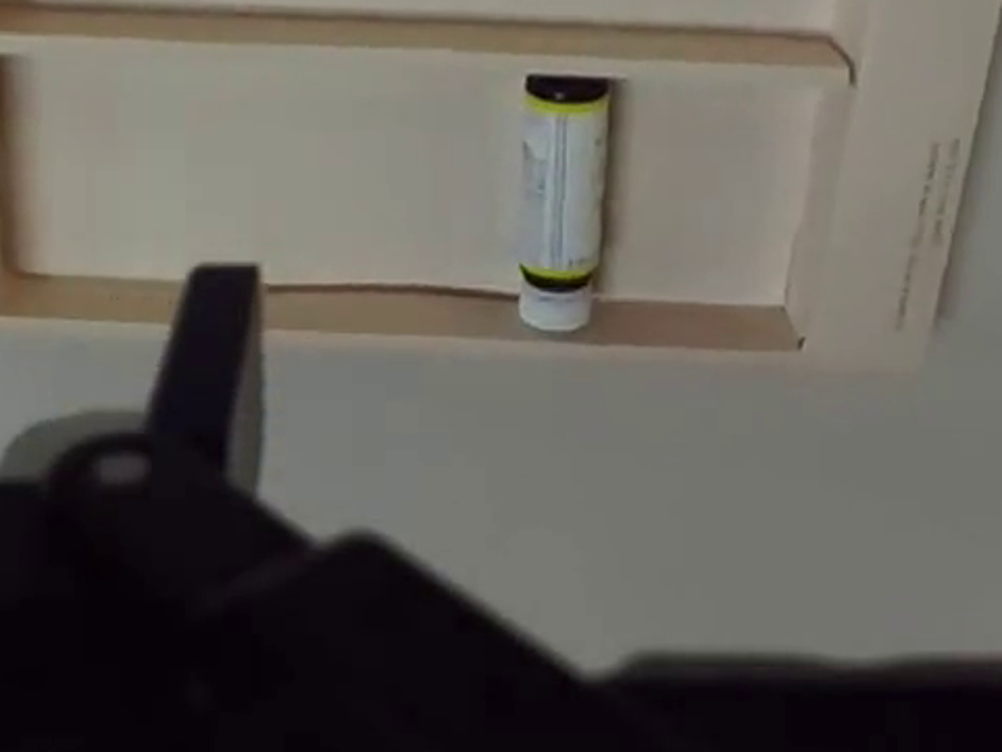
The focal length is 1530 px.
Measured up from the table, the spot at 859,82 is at 22mm.
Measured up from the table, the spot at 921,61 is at 22mm.
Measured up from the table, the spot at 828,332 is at 20mm.
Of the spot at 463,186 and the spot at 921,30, the spot at 463,186 is lower.
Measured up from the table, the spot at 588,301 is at 16mm.
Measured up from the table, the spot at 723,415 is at 0mm.
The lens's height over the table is 412mm.
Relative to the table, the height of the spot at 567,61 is 18mm.
